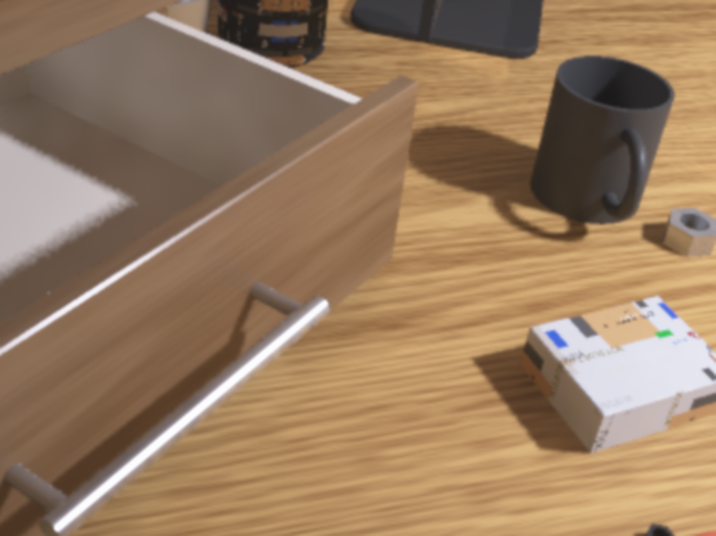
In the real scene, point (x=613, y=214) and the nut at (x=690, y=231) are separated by 5.4 cm, point to point.
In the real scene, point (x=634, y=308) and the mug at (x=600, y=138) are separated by 13.2 cm, point to point.
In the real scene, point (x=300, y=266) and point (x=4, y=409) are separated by 18.2 cm, point to point.
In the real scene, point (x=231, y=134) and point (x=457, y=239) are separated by 16.0 cm, point to point.
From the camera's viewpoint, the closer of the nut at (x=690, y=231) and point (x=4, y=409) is point (x=4, y=409).
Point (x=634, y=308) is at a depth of 57.7 cm.
